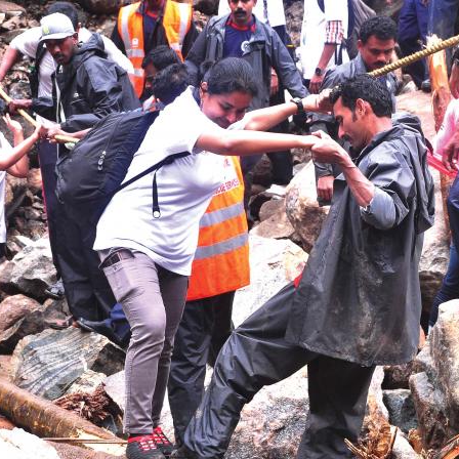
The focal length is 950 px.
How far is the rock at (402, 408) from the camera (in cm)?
602.7
